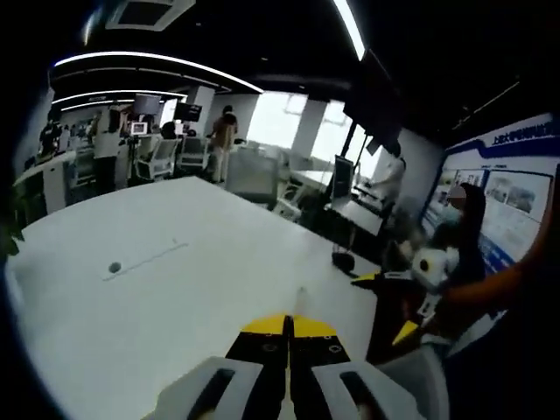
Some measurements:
- Which one's nearer, the surface at <318, 104> or the surface at <186, 290>?
- the surface at <186, 290>
- Please determine whether the surface at <284, 297> is closer to the camera than the surface at <437, 214>. Reply YES or NO.
- YES
- From where the camera is, is the surface at <444, 175> the more distant one compared to the surface at <143, 236>? Reply YES or NO.
- YES
- Say the depth of the surface at <150, 200>.
- approx. 613 millimetres
- Roughly how far is the surface at <150, 200> from the surface at <318, 104> in the actual scene?
- approx. 4511 millimetres
- Using depth, how far is the surface at <444, 175> from the surface at <143, 236>?
- approx. 4045 millimetres
